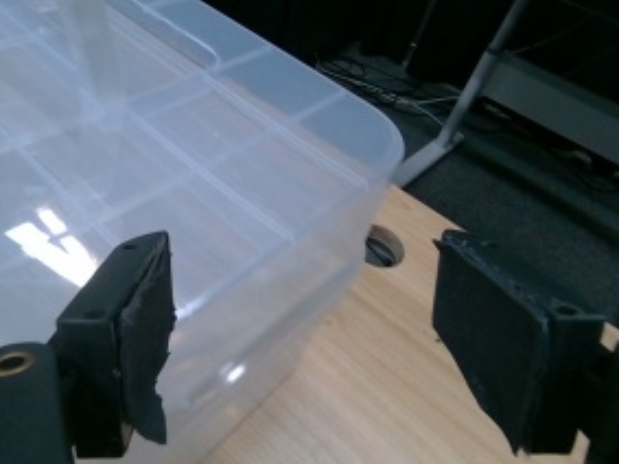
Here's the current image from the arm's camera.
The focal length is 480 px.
Input: Please compare the spot at column 239, row 18 and the spot at column 556, row 403 and say which is nearer to the camera.
Output: That's the spot at column 556, row 403.
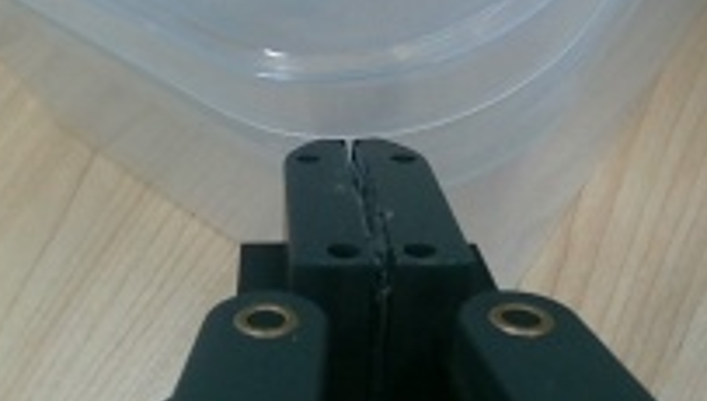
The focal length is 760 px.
Input: Please compare the spot at column 19, row 266 and the spot at column 461, row 385 and say which is nearer to the camera.
Output: That's the spot at column 461, row 385.
